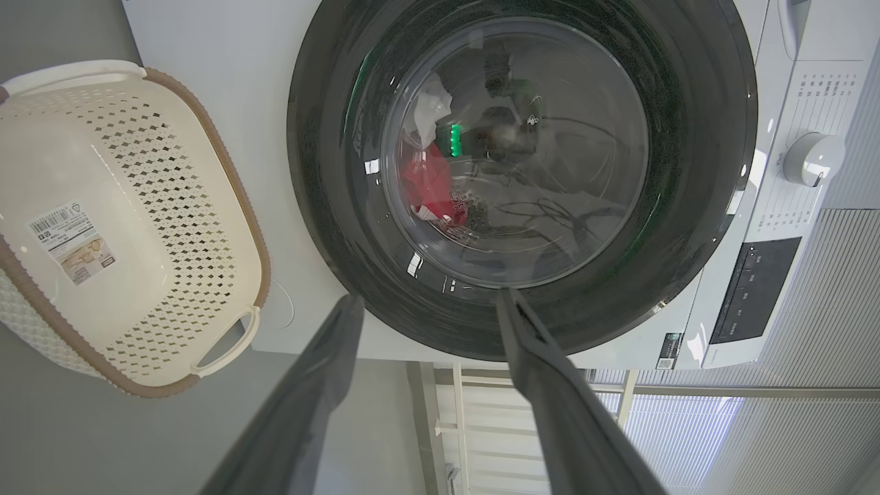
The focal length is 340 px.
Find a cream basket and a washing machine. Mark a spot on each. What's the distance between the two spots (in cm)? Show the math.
Cream basket: pixel (135, 256), depth ~ 38.5 cm
Washing machine: pixel (624, 190), depth ~ 36.6 cm
Gap across the image ~ 56.7 cm
Depth gap = 38.5 - 36.6 = 1.9 cm
Straight-line distance = sqrt(gap across the image**2 + depth gap**2) = sqrt(56.7**2 + 1.9**2) = 56.7 cm
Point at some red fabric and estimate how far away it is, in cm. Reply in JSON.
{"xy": [426, 170], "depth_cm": 43.7}
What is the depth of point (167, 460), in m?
0.417
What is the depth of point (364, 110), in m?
0.338
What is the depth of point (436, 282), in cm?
40.5
